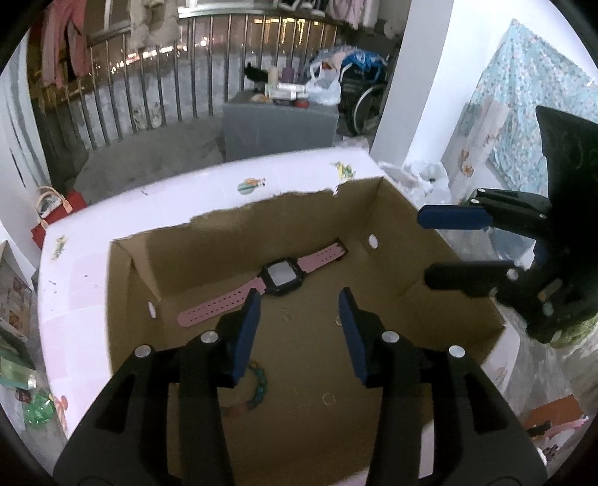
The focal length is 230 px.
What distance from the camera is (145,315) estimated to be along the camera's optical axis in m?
0.177

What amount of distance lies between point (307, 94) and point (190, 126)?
1.192 metres

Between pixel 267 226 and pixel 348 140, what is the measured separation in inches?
60.19

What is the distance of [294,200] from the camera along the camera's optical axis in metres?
0.223

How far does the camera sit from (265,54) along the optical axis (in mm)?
1574

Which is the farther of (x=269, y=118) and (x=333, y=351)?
(x=269, y=118)

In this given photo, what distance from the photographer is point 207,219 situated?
19.0 centimetres

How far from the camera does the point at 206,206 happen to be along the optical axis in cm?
34.6

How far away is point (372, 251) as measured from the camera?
0.314m

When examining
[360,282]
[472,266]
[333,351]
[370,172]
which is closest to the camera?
[472,266]

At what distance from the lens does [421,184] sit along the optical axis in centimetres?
112.9

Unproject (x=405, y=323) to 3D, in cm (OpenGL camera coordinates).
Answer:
(13.2, -10.7, -25.4)

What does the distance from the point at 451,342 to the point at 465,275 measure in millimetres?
176

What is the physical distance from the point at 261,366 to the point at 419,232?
219 millimetres

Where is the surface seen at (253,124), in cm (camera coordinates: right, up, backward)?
(-22.3, 54.7, -98.9)

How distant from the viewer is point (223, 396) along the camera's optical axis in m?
0.180

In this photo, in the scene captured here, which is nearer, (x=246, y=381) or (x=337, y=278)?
(x=246, y=381)
